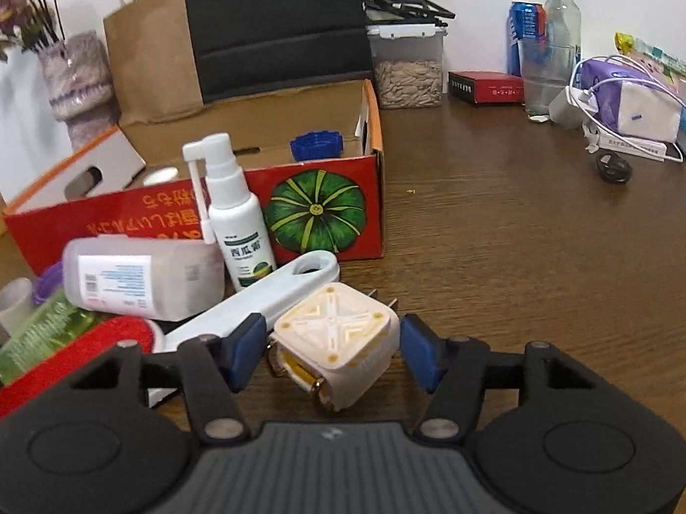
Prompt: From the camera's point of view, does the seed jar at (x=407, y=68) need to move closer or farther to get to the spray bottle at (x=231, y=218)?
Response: Closer.

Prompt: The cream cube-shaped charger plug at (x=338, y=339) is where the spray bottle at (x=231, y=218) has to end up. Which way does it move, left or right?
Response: Right.

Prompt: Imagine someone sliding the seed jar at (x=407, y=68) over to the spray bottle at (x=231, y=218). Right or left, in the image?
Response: Left.

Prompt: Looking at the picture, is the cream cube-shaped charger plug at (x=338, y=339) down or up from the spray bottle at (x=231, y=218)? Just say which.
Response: Down.

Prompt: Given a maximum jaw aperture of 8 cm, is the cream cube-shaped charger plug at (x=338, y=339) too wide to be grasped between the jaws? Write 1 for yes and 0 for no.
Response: 0

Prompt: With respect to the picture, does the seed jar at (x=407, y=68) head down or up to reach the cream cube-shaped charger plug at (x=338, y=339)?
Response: Down.

